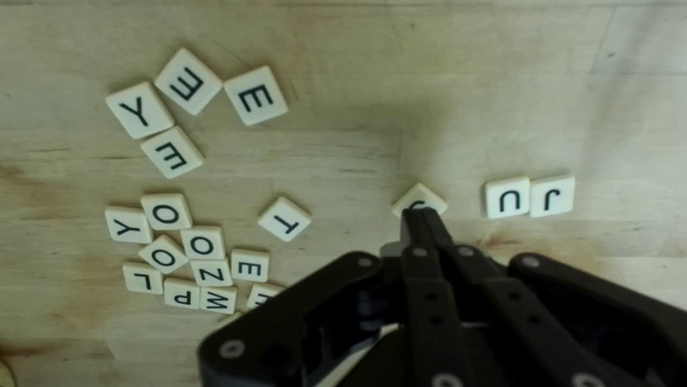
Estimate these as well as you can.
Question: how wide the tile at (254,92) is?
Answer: I'd put it at 1.9cm.

